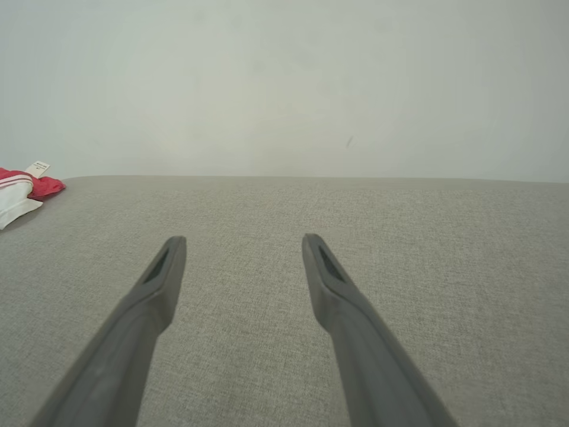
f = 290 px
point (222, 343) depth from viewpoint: 17 centimetres
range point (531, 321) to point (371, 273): 9 centimetres
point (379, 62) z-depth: 47 centimetres
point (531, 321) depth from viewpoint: 17 centimetres
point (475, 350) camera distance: 15 centimetres
